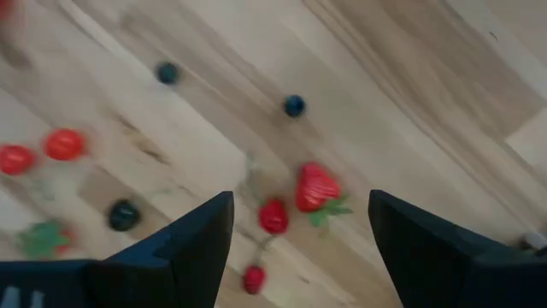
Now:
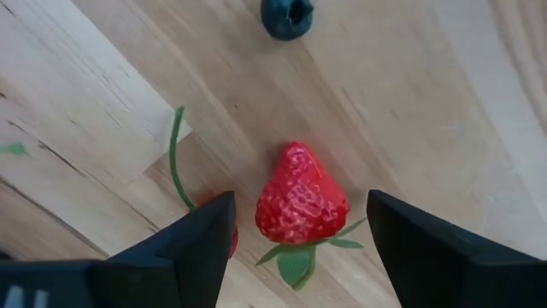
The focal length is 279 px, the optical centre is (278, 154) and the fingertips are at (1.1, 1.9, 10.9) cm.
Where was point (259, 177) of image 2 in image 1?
[294, 184]
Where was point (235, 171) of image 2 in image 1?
[282, 184]
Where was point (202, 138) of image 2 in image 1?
[262, 169]
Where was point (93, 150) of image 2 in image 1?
[206, 184]
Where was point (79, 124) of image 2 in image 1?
[200, 172]
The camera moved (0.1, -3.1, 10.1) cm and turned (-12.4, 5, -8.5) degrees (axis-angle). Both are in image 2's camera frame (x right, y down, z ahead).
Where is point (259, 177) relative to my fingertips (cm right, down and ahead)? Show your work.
In image 1: (294, 184)
Lens distortion: small
With the camera's turn undone = (294, 184) rotated by (12.4, -5, 8.5) degrees = (270, 124)
Shift in y = 124 - 177 = -53 px
Pixels from centre = 124 - 154 = -30 px
Depth = (focal length * move down - pixels from centre * move ahead) / shift = (279 * (-3.1) - (-30) * 10.1) / (-53) = (-864.9 - (-303)) / (-53) = -561.9 / (-53) = 10.6 cm
Right of the camera = (x - centre x) * depth / focal length = (259 - 278) * 10.6 / 279 = -0.7 cm
Down from the camera = (y - centre y) * depth / focal length = (177 - 154) * 10.6 / 279 = 0.9 cm
Offset = (right, down, depth) - fingertips = (-0.7, 0.9, 10.6) - (1.1, 1.9, 10.9) = (-1.8, -1.0, -0.3) cm
Between the fingers? maybe
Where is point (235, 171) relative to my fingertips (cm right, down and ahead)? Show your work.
In image 1: (282, 184)
Lens distortion: small
With the camera's turn undone = (282, 184) rotated by (12.4, -5, 8.5) degrees = (258, 122)
Shift in y = 122 - 171 = -49 px
Pixels from centre = 122 - 154 = -32 px
Depth = (focal length * move down - pixels from centre * move ahead) / shift = (279 * (-3.1) - (-32) * 10.1) / (-49) = (-864.9 - (-323.2)) / (-49) = -541.7 / (-49) = 11.1 cm
Right of the camera = (x - centre x) * depth / focal length = (235 - 278) * 11.1 / 279 = -1.7 cm
Down from the camera = (y - centre y) * depth / focal length = (171 - 154) * 11.1 / 279 = 0.7 cm
Offset = (right, down, depth) - fingertips = (-1.7, 0.7, 11.1) - (1.1, 1.9, 10.9) = (-2.8, -1.2, 0.2) cm
Between the fingers? maybe
